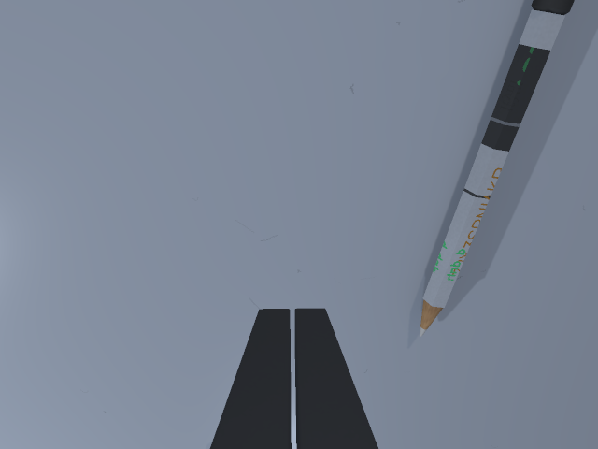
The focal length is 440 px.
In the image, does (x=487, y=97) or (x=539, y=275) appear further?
(x=539, y=275)

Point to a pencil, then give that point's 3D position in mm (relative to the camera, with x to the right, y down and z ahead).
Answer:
(494, 149), at (56, -22, 126)

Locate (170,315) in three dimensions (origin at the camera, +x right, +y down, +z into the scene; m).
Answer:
(-0.048, 0.034, 0.165)

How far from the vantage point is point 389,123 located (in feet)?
0.427

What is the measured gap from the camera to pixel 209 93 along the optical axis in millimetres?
125

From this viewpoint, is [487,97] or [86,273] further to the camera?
[86,273]

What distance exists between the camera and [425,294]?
0.156 metres

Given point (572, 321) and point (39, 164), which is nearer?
point (39, 164)

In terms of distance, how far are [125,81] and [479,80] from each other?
10.0 cm

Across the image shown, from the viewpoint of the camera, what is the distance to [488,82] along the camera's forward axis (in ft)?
0.410

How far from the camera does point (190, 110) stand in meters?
0.127

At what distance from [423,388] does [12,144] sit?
0.583 ft

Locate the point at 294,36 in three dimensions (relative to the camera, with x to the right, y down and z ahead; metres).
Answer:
(-0.001, -0.051, 0.118)

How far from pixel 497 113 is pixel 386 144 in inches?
1.25

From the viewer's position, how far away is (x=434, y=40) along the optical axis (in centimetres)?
11.9

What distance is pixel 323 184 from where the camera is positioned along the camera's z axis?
0.140 metres

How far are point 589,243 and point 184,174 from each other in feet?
0.460

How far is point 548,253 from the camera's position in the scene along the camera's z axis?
0.155 m
